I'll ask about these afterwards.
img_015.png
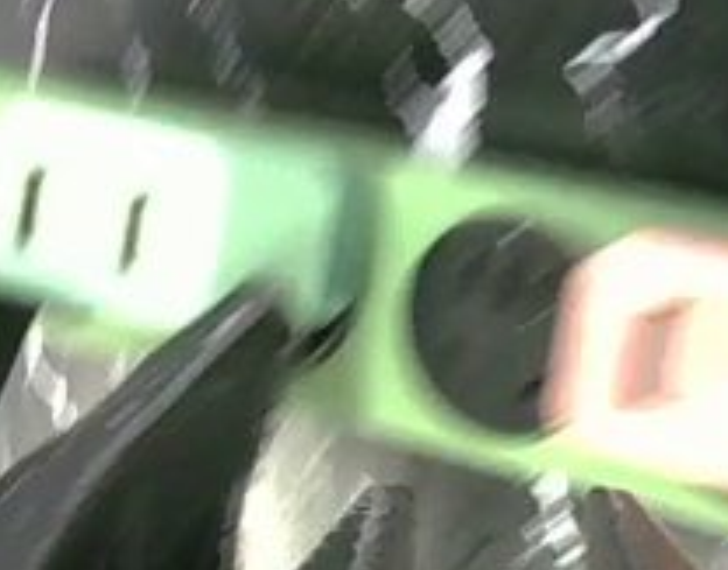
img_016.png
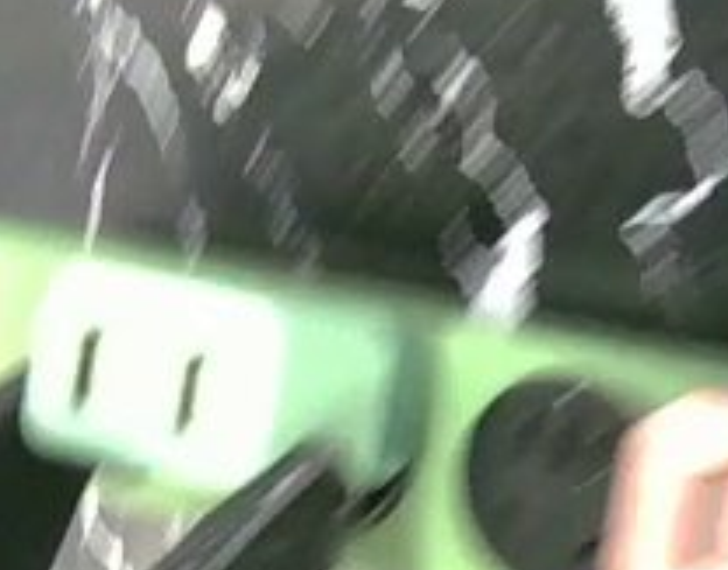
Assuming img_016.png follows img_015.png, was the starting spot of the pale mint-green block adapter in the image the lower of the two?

no

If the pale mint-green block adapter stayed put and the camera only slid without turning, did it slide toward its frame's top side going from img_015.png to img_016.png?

yes

